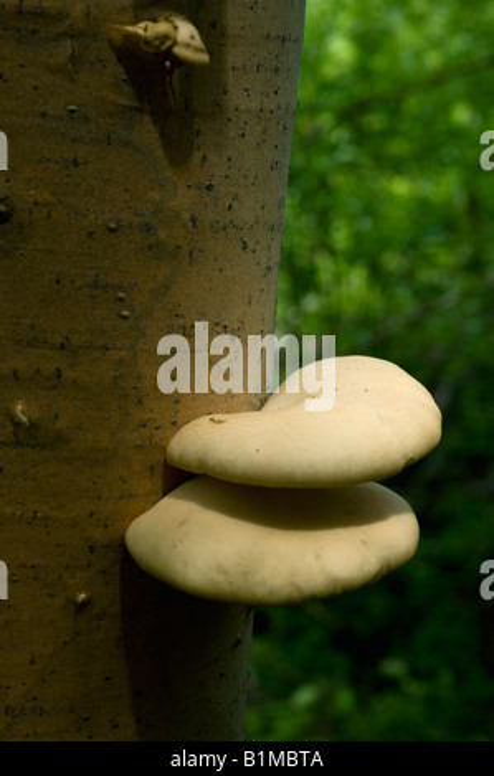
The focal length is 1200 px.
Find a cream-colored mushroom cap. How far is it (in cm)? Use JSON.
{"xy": [271, 540], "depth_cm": 51.1}
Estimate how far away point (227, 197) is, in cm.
52.7
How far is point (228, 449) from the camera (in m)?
0.505
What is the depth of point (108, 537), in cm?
52.3
